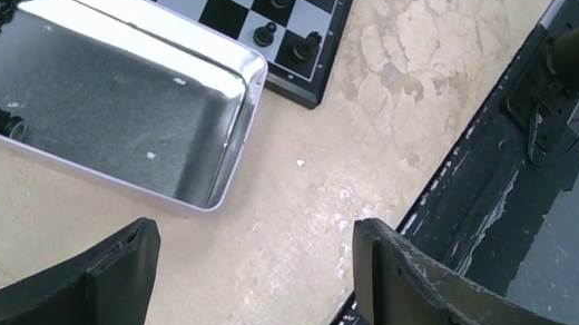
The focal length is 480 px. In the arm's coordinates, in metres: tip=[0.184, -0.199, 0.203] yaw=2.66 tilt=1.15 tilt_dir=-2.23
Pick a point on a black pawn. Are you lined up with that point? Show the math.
Black pawn: pixel (264, 32)
Where the gripper would land if it went straight down: (168, 259)
Error right in the picture ≈ 0.052 m
Error up in the picture ≈ 0.162 m
Picture right, in the arm's axes = (cos(yaw), sin(yaw)) = (cos(2.66), sin(2.66)) = (-0.886, 0.463)
Picture up, in the arm's axes = (-sin(yaw), cos(yaw)) = (-0.463, -0.886)
Move = error right * picture right + error up * picture up = 0.052 * (-0.886, 0.463) + 0.162 * (-0.463, -0.886) = (-0.121, -0.119) m
New position = tip + move = (0.184, -0.199) + (-0.121, -0.119) = (0.063, -0.318) m
Length of the move = sqrt((-0.121)^2 + (-0.119)^2) = 0.170 m
Lined up (within 0.02 m)? 0.170 >= 0.02, so no
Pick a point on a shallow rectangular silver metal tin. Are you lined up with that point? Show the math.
Shallow rectangular silver metal tin: pixel (133, 87)
Where the gripper would land if it went straight down: (168, 259)
Error right in the picture ≈ -0.034 m
Error up in the picture ≈ 0.115 m
Picture right, in the arm's axes = (cos(yaw), sin(yaw)) = (cos(2.66), sin(2.66)) = (-0.886, 0.463)
Picture up, in the arm's axes = (-sin(yaw), cos(yaw)) = (-0.463, -0.886)
Move = error right * picture right + error up * picture up = -0.034 * (-0.886, 0.463) + 0.115 * (-0.463, -0.886) = (-0.023, -0.118) m
New position = tip + move = (0.184, -0.199) + (-0.023, -0.118) = (0.161, -0.317) m
Length of the move = sqrt((-0.023)^2 + (-0.118)^2) = 0.120 m
Lined up (within 0.02 m)? 0.120 >= 0.02, so no
